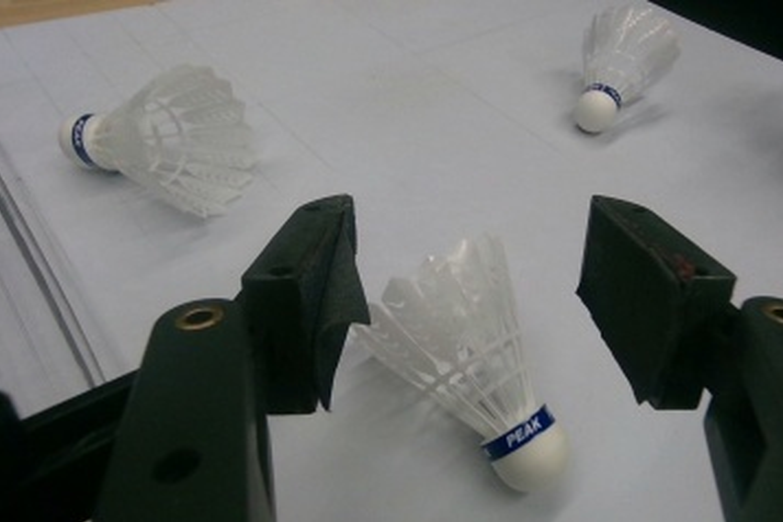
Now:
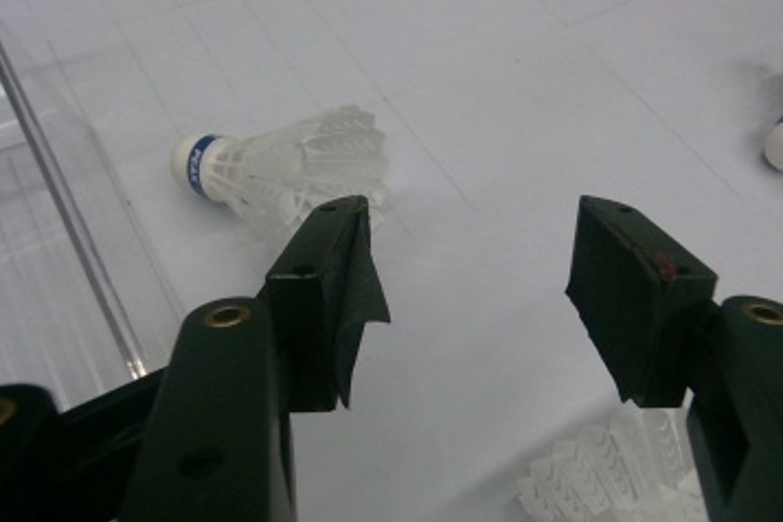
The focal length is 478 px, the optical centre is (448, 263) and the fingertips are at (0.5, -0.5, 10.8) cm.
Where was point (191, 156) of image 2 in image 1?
[75, 133]
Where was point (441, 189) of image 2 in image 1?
[305, 157]
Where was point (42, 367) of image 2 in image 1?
out of view
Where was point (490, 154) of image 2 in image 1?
[348, 134]
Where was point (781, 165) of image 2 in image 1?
[591, 128]
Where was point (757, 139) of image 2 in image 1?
[571, 115]
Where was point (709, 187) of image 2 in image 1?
[534, 147]
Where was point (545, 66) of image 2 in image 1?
[396, 79]
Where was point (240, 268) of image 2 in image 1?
[120, 220]
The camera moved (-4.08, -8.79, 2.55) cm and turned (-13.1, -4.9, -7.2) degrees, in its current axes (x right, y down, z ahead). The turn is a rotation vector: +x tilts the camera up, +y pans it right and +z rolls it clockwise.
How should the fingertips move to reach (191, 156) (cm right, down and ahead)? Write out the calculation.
Match in image 1: (75, 133)
Lens distortion: small
With the camera's turn undone = (75, 133) rotated by (13.1, 4.9, 7.2) degrees = (129, -29)
Shift in y = -29 - 156 = -185 px
Pixels from centre = -29 - 263 = -292 px
Depth = (focal length * move down - pixels from centre * move ahead) / shift = (478 * (-8.79) - (-292) * 2.55) / (-185) = (-4201.62 - (-744.6)) / (-185) = -3457.02 / (-185) = 18.7 cm
Right of the camera = (x - centre x) * depth / focal length = (191 - 448) * 18.7 / 478 = -10.1 cm
Down from the camera = (y - centre y) * depth / focal length = (156 - 263) * 18.7 / 478 = -4.2 cm
Offset = (right, down, depth) - fingertips = (-10.1, -4.2, 18.7) - (0.5, -0.5, 10.8) = (-10.6, -3.7, 7.9) cm
If I closed now, would that point be between the fingertips? no
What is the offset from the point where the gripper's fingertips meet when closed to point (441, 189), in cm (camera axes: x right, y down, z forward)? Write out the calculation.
Match in image 1: (305, 157)
Lens distortion: small
With the camera's turn undone = (305, 157) rotated by (13.1, 4.9, 7.2) degrees = (361, 22)
Shift in y = 22 - 189 = -167 px
Pixels from centre = 22 - 263 = -241 px
Depth = (focal length * move down - pixels from centre * move ahead) / shift = (478 * (-8.79) - (-241) * 2.55) / (-167) = (-4201.62 - (-614.55)) / (-167) = -3587.07 / (-167) = 21.5 cm
Right of the camera = (x - centre x) * depth / focal length = (441 - 448) * 21.5 / 478 = -0.3 cm
Down from the camera = (y - centre y) * depth / focal length = (189 - 263) * 21.5 / 478 = -3.3 cm
Offset = (right, down, depth) - fingertips = (-0.3, -3.3, 21.5) - (0.5, -0.5, 10.8) = (-0.8, -2.8, 10.7) cm
If I closed now, would that point be between the fingertips? no
